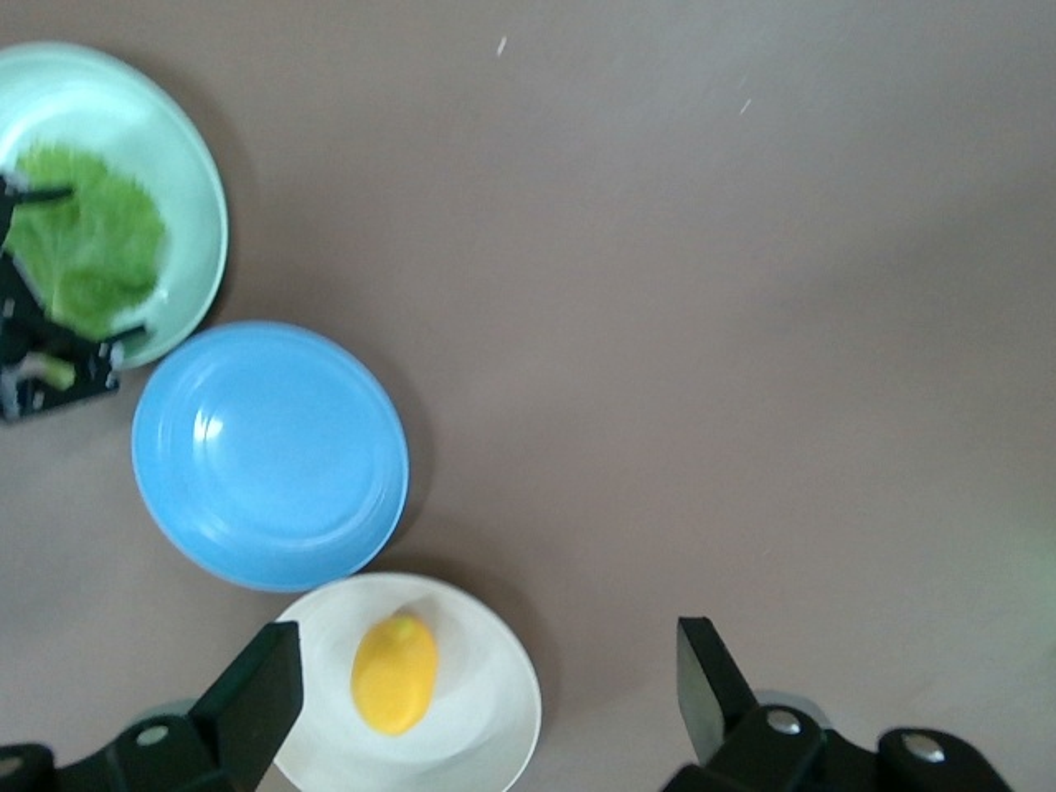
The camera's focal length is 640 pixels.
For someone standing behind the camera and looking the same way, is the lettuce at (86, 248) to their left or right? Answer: Left.
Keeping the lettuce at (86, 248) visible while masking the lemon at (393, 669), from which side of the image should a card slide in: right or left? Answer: Right.
